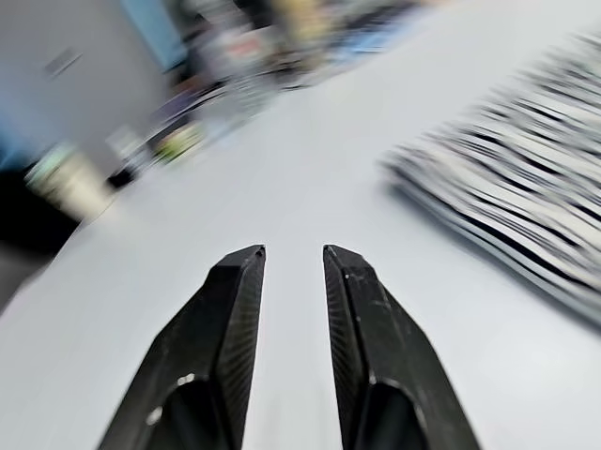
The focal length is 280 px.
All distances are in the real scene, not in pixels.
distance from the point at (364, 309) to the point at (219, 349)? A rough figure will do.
around 3 centimeters
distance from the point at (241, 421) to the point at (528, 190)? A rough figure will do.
around 19 centimeters
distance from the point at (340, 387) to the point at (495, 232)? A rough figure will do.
around 14 centimeters
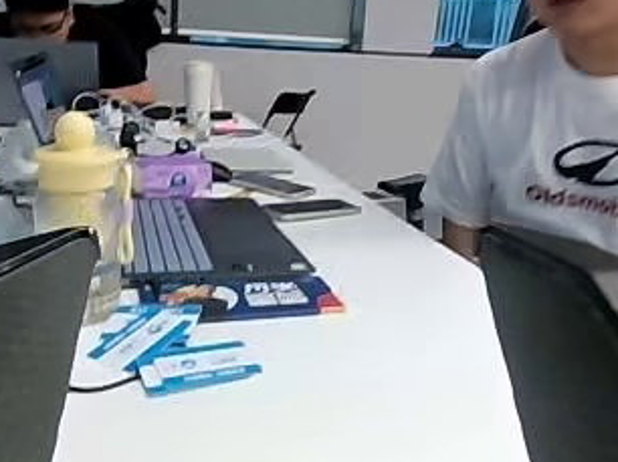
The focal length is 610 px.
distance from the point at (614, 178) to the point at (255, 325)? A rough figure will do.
around 55 centimeters
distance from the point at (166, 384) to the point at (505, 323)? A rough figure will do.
around 44 centimeters
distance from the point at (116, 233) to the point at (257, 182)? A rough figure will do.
around 67 centimeters
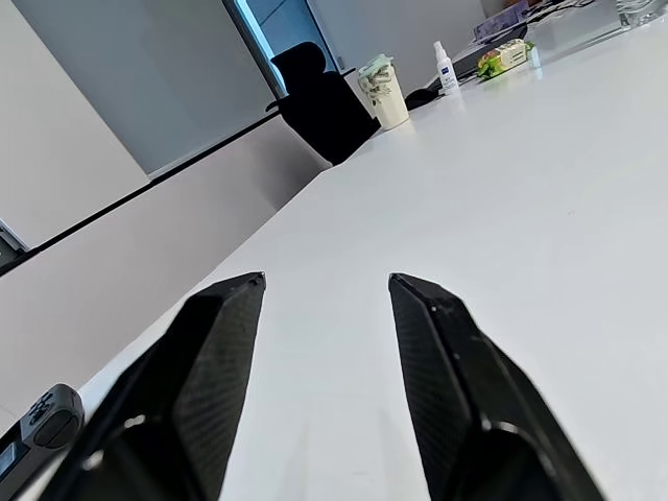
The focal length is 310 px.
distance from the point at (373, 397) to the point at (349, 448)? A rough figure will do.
around 3 centimeters
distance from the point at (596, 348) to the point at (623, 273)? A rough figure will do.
around 5 centimeters
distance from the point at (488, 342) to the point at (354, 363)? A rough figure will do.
around 16 centimeters
